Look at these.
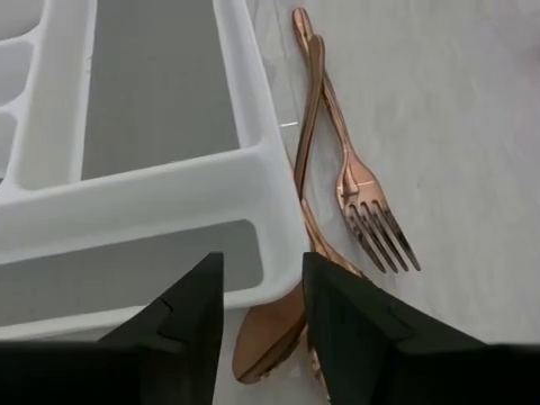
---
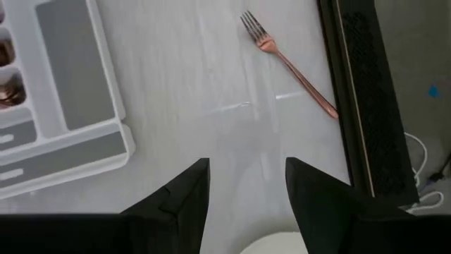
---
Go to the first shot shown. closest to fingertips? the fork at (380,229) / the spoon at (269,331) The spoon
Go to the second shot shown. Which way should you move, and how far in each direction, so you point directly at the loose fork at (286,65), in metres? Right: 0.08 m and up: 0.02 m
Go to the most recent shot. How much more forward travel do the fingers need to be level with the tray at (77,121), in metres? Approximately 0.25 m
